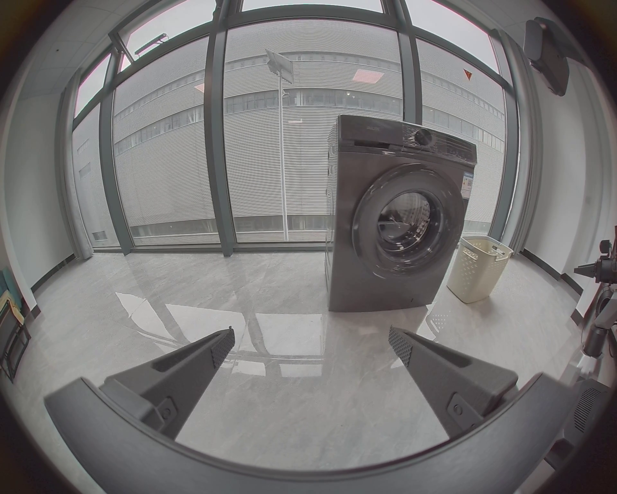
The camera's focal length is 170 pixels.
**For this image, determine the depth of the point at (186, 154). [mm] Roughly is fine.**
1062 millimetres.

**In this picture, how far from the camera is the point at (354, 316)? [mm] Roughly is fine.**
775 millimetres.

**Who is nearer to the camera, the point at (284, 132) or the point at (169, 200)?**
The point at (284, 132).

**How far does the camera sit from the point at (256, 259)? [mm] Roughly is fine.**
1295 millimetres.

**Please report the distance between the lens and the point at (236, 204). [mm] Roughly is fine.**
1304 millimetres.

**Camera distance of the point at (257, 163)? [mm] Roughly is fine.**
1157 millimetres.

